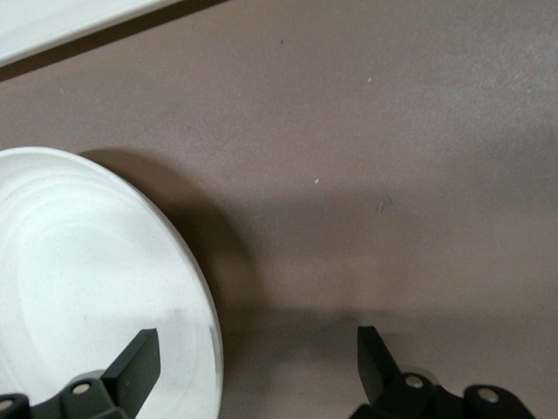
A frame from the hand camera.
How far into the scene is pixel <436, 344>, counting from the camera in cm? About 14.9 centimeters.
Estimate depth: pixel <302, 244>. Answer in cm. 15.9 centimeters from the camera.
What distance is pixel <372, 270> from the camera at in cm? The camera is 15.2 centimeters from pixel <372, 270>.
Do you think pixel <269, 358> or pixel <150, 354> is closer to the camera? That's pixel <150, 354>.
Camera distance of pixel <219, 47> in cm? Its depth is about 15.5 centimeters.
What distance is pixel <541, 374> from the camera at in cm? Around 13.8 centimeters.
